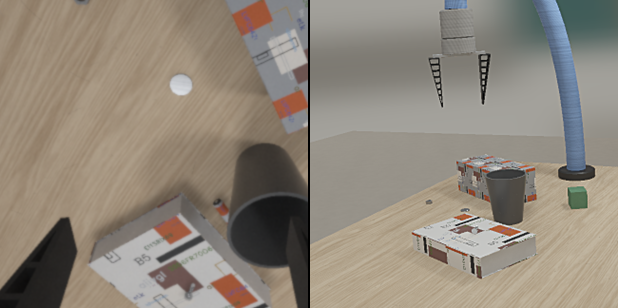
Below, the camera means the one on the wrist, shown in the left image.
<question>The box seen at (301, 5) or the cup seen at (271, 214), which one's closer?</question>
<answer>the box</answer>
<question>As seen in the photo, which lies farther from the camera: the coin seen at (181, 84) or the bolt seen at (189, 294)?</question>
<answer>the bolt</answer>
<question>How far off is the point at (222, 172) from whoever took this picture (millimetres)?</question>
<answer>around 396 millimetres</answer>
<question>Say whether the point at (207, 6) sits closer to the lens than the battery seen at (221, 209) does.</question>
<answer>yes</answer>
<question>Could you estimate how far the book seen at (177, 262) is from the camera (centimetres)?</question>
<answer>around 42 centimetres</answer>
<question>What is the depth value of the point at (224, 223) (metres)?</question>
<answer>around 0.43 metres</answer>
